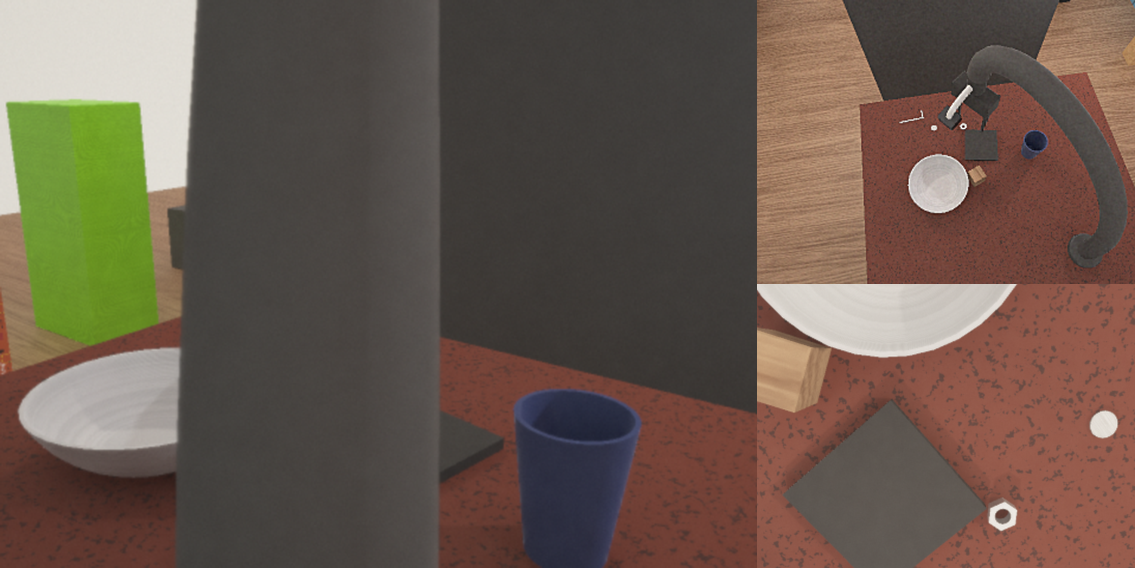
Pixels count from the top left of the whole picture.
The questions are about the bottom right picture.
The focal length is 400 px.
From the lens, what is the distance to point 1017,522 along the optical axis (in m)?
0.307

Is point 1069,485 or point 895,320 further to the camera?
point 1069,485

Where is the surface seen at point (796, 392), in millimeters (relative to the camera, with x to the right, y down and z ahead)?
(-88, -20, 233)

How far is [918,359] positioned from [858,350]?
0.191ft

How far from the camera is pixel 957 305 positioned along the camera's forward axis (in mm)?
253

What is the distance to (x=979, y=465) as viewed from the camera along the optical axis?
0.297 m

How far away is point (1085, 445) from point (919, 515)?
0.432 feet

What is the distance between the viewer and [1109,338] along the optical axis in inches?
11.19

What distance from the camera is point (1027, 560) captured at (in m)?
0.312

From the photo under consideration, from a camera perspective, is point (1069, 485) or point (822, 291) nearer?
point (822, 291)

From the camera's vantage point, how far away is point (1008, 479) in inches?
11.81

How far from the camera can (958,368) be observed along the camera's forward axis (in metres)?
0.284

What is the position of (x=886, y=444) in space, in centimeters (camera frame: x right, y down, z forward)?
(-4.2, 1.3, 28.3)

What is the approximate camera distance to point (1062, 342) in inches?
11.17

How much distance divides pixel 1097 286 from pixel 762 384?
8.89 inches

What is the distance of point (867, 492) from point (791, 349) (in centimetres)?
11.3
